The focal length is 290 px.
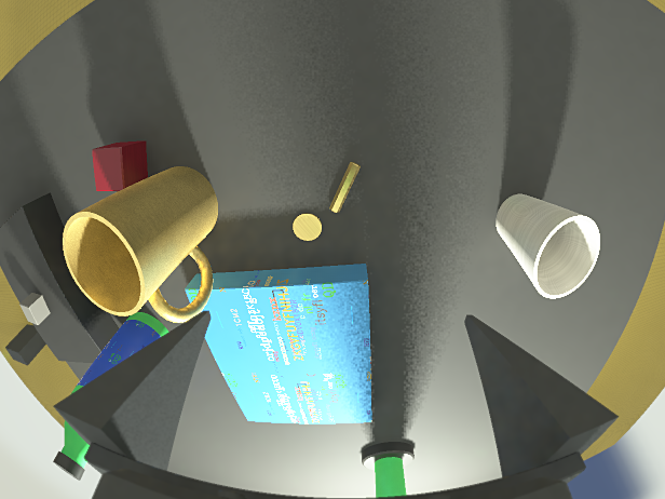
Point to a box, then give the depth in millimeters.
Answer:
(293,341), 262 millimeters

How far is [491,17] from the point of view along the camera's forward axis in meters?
0.156

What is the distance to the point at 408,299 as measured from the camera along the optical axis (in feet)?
0.888

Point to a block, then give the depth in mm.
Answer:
(120,165), 183 mm

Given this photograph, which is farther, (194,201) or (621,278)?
(621,278)

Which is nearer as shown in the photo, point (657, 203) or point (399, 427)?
point (657, 203)

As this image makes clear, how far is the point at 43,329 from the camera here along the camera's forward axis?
0.271 m

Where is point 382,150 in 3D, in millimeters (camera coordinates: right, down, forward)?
(38, -75, 212)

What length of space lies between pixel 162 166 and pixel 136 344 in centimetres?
18.7

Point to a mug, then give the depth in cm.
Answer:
(151, 239), 14.5 cm

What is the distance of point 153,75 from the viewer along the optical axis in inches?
7.26

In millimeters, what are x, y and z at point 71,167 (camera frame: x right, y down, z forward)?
(-277, -87, 218)

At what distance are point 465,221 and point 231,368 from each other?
274 millimetres

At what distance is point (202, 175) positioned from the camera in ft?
0.732

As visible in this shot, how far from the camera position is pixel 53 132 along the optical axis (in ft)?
0.653

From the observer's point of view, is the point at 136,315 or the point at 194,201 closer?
the point at 194,201

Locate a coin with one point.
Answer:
(307, 227)

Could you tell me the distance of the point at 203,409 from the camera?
1.246ft

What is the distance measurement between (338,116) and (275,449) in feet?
1.674

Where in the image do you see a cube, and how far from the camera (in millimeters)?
(35, 308), 224 millimeters

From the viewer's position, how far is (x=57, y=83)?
0.176 metres

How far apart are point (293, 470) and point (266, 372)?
1.191ft

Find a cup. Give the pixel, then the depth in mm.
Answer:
(561, 251), 191 mm
